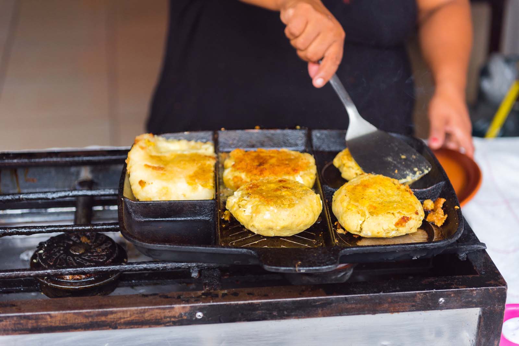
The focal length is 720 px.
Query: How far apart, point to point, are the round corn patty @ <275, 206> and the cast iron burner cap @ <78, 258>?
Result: 22.0 cm
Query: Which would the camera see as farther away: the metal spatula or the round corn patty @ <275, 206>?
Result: the metal spatula
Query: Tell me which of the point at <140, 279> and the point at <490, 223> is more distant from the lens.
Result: the point at <490, 223>
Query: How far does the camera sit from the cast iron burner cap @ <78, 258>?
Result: 77.4 cm
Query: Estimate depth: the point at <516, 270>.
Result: 86.1 cm
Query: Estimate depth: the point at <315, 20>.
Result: 81.4 cm
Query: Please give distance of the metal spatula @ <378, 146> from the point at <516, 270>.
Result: 22.1 cm
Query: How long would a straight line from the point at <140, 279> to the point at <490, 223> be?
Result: 46.5 cm
